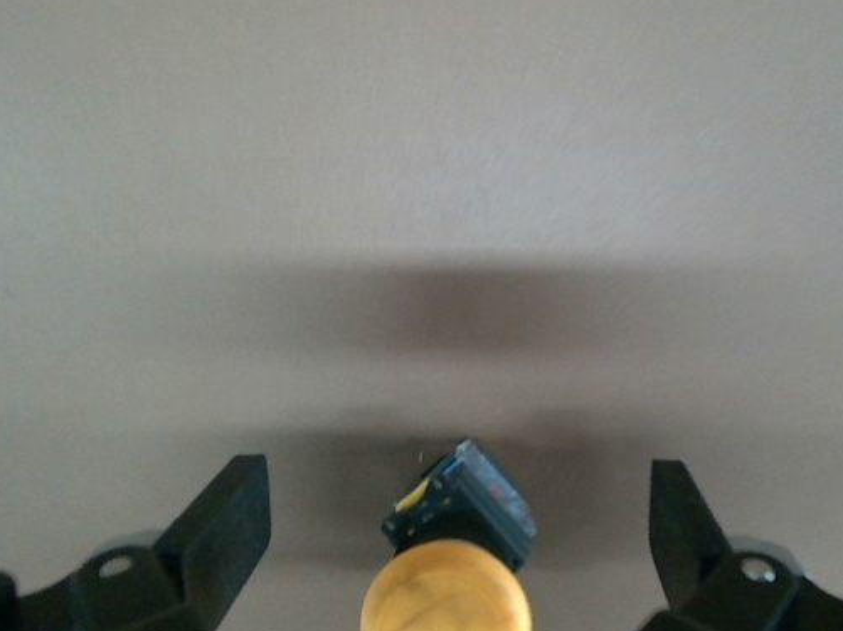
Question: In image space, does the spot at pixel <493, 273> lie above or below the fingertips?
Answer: The spot at pixel <493, 273> appears above the fingertips in the camera image.

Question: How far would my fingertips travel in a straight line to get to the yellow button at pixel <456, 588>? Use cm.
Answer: The gap is 2.8 centimeters.

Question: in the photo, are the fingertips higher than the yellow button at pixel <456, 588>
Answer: Yes.

